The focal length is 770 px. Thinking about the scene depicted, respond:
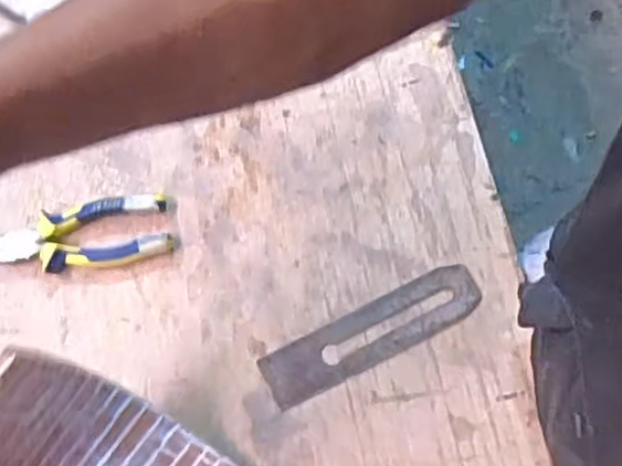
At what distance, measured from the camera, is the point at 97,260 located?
625mm

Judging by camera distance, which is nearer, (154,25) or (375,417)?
(154,25)

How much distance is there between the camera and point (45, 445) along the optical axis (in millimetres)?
519

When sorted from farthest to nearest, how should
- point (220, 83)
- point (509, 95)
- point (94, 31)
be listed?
1. point (509, 95)
2. point (220, 83)
3. point (94, 31)

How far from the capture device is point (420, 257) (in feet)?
2.06

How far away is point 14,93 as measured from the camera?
0.27m

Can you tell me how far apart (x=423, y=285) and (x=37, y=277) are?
0.31 meters

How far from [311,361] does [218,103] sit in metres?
0.33

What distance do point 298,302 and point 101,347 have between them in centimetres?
16.3

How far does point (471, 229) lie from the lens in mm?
630

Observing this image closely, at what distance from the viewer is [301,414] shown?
1.973 feet

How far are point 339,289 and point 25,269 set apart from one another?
0.841ft

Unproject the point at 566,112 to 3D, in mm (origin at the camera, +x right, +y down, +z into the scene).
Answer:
(489, -232, 1469)

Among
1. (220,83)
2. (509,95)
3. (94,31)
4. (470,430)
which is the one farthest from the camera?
(509,95)

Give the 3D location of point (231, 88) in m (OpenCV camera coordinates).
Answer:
(-0.034, -0.061, 0.323)

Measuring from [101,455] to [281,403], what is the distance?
0.14 meters

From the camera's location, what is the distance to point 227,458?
578 millimetres

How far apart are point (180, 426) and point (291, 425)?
0.09 metres

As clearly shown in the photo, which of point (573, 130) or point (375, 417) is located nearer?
point (375, 417)

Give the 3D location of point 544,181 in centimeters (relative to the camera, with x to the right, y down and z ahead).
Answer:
(44.7, -9.9, 147.9)

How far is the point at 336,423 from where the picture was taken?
0.60 metres

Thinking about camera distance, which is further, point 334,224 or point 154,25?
point 334,224

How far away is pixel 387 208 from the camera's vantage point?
638 millimetres
